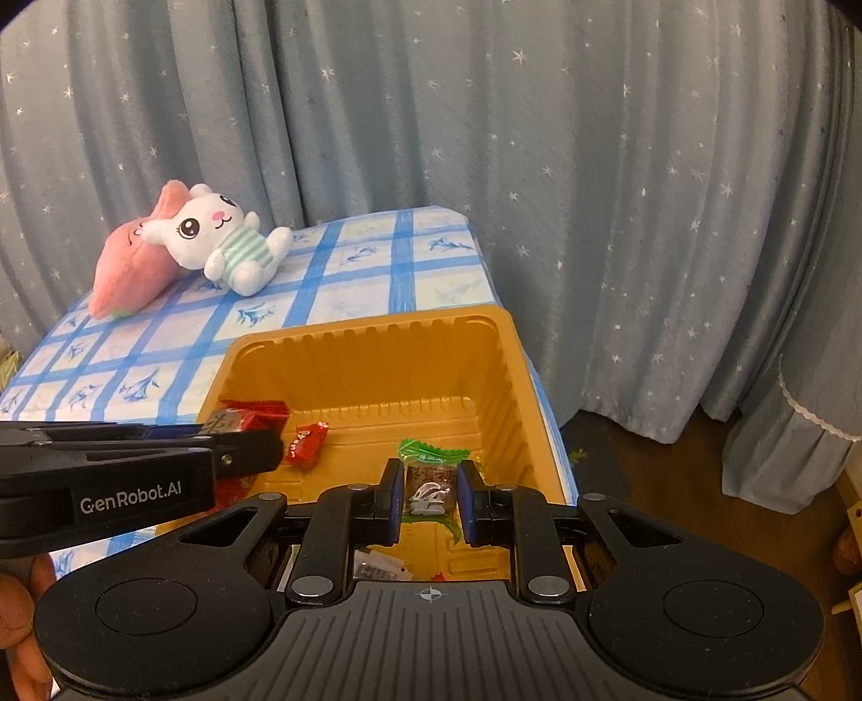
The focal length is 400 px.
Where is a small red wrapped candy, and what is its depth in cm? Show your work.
Pixel: (306, 445)
Endpoints: (298, 467), (314, 422)
Size in the image = sqrt((314 - 298)^2 + (467 - 422)^2) = 48 px
Actual size: about 3.5 cm
Distance from the camera = focal length * actual size / size in the image = 400 * 3.5 / 48 = 29.2 cm
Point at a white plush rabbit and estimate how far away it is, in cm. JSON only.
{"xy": [227, 243], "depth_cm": 43.2}
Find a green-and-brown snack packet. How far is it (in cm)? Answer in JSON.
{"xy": [430, 486], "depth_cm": 13.4}
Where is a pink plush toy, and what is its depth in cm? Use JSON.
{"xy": [132, 270], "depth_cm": 44.1}
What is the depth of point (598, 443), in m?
1.141
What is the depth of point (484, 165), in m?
0.654
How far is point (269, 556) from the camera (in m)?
0.073
